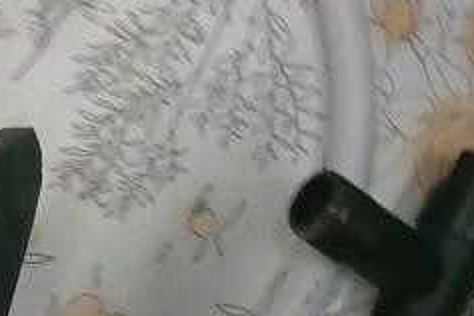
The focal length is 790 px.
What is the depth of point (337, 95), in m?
0.244
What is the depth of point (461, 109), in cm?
25.5
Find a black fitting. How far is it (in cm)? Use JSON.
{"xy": [337, 217], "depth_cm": 20.7}
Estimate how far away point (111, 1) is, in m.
0.236
